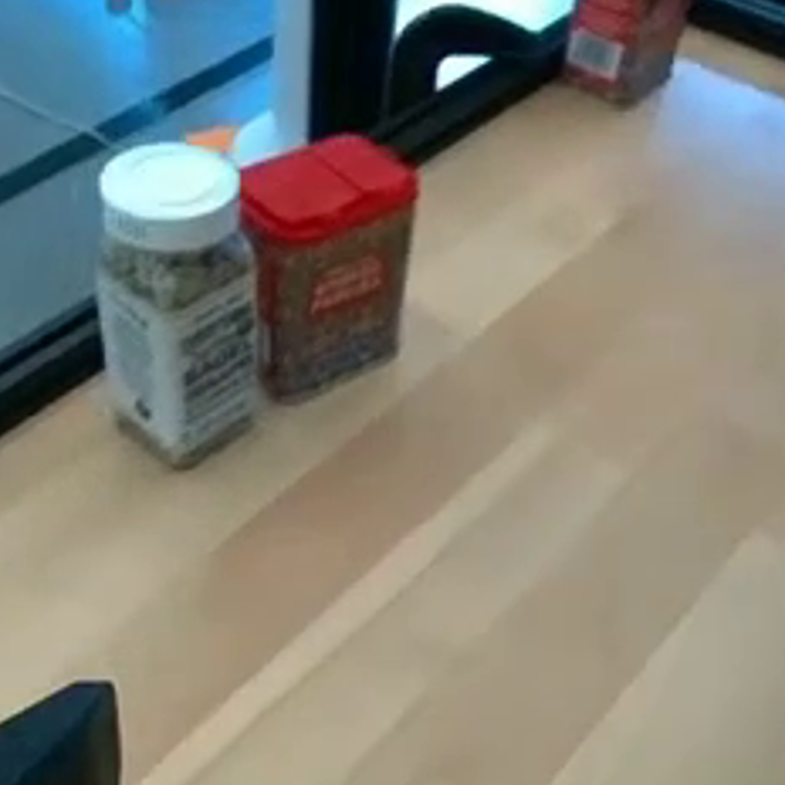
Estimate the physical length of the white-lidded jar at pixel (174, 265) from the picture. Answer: Approximately 11.3 cm
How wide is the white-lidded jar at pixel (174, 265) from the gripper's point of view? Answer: Approximately 5.2 cm
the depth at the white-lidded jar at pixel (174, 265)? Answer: Approximately 35.2 cm
